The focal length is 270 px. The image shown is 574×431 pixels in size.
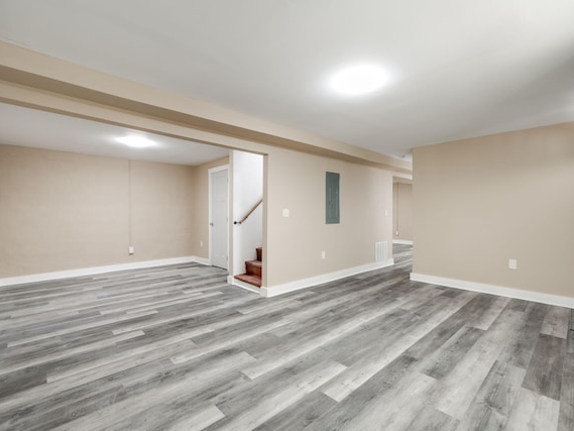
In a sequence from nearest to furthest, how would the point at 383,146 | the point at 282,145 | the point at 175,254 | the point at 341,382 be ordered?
the point at 341,382, the point at 282,145, the point at 383,146, the point at 175,254

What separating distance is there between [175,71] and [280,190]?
226 centimetres

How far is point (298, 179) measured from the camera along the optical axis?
4538 millimetres

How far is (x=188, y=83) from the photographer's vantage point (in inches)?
102

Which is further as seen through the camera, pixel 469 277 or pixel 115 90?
pixel 469 277

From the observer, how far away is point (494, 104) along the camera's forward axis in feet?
9.86

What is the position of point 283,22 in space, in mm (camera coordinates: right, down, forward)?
(-19, -1243, 1767)

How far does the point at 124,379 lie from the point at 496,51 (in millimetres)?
3720

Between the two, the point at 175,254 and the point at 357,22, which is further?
the point at 175,254

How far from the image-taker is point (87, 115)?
2.57 metres

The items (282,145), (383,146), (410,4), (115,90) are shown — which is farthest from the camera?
(383,146)

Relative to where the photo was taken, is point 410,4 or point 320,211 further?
point 320,211

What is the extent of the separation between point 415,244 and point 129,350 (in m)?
4.54

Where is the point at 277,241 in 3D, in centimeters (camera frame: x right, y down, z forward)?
(-14, 41, 423)

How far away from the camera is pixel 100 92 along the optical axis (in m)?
2.39

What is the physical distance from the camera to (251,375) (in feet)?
6.86

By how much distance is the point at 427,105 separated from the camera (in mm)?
3042

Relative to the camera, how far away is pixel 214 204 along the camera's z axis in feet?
20.8

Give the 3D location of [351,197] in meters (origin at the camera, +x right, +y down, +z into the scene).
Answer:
(1.30, -0.37, 5.50)

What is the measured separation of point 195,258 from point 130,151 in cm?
293

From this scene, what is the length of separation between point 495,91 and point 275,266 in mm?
3358

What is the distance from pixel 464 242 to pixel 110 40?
16.8 ft

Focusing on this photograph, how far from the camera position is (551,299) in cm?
367
